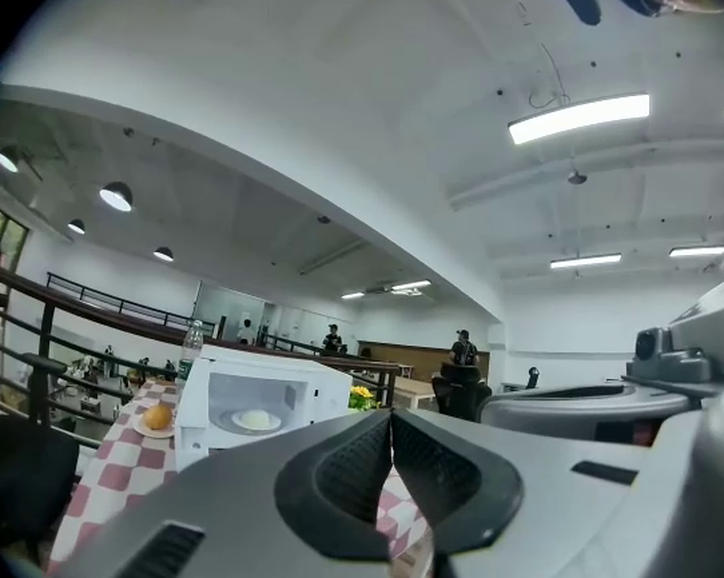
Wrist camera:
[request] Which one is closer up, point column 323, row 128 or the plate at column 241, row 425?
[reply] The plate at column 241, row 425
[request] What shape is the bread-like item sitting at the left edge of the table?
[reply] Roundish, like a bun
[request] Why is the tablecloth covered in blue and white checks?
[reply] The tablecloth's checks are actually a reddish pink and white, not blue and white.
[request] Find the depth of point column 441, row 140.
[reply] Around 2.1 metres
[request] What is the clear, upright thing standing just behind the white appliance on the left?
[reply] It is a clear plastic bottle.
